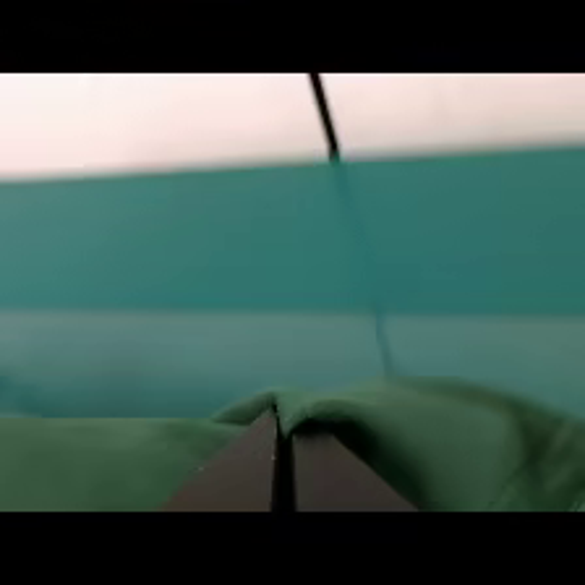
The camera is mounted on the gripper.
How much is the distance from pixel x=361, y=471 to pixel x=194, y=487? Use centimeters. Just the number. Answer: 4.0
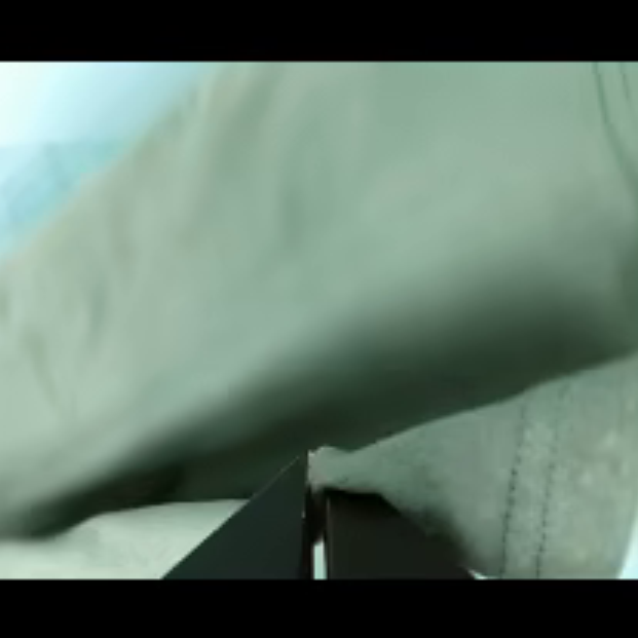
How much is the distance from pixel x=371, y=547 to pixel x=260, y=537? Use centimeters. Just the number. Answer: 2.2
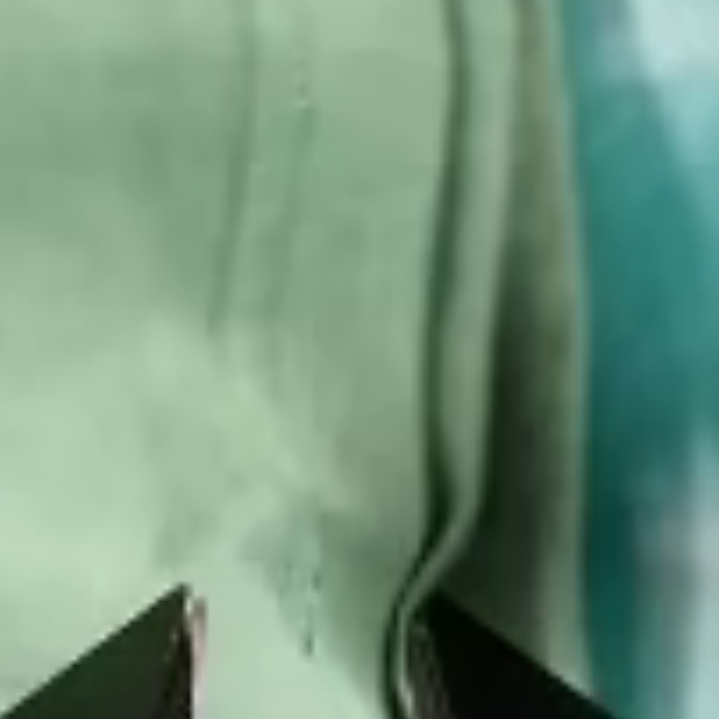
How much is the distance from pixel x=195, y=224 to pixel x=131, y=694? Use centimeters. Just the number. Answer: 5.9
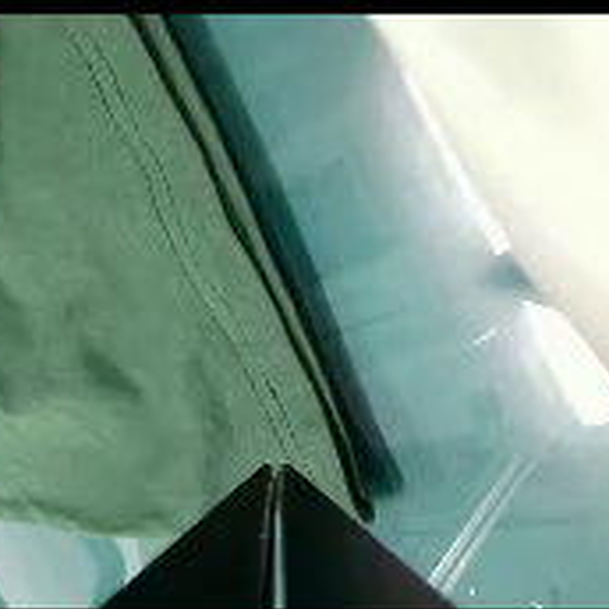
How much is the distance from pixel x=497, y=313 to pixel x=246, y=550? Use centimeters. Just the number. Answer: 11.4
